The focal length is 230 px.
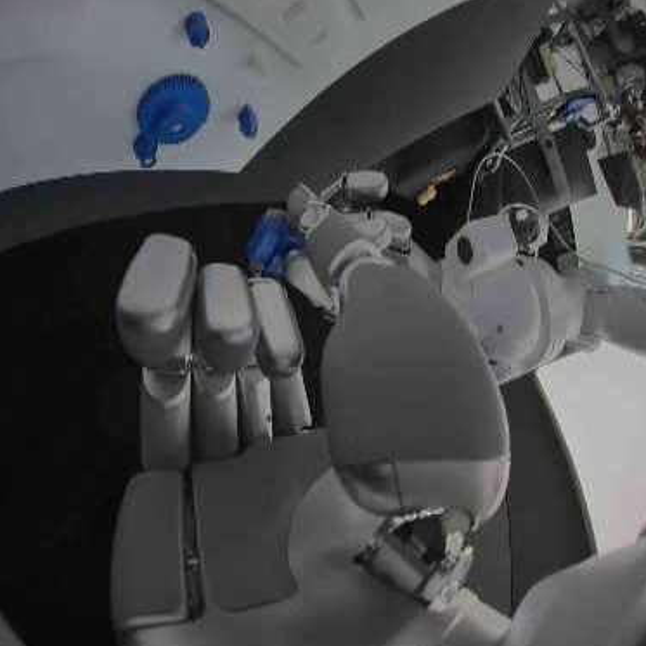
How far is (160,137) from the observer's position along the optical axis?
130 millimetres

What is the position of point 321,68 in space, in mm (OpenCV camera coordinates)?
(1, -199, 174)

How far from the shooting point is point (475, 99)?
1.200 feet

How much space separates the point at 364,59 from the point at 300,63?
0.089 meters

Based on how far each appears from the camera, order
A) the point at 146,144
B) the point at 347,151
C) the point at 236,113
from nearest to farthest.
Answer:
the point at 146,144, the point at 236,113, the point at 347,151

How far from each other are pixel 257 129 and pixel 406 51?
0.194 m

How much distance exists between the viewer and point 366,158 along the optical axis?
52.4cm

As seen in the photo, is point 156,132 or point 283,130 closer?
point 156,132

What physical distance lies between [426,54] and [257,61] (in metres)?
0.224

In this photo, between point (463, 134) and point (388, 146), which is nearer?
point (388, 146)

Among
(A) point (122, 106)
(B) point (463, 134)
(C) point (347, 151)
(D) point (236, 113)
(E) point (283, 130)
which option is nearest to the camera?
(A) point (122, 106)

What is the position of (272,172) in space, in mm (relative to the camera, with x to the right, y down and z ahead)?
(-88, -215, 374)

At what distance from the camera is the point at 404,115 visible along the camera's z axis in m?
0.362

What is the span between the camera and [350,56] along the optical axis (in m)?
0.170

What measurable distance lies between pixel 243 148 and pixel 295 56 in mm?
132

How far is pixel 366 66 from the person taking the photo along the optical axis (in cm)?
20.1

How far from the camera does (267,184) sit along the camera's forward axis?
0.413m

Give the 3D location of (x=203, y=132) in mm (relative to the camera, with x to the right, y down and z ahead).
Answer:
(-119, -152, 183)

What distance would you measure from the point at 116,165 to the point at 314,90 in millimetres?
214

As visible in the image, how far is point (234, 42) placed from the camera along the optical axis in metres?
0.110

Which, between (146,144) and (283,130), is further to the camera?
(283,130)

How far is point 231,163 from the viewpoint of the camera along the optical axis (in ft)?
0.874

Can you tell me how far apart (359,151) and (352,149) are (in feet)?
0.110
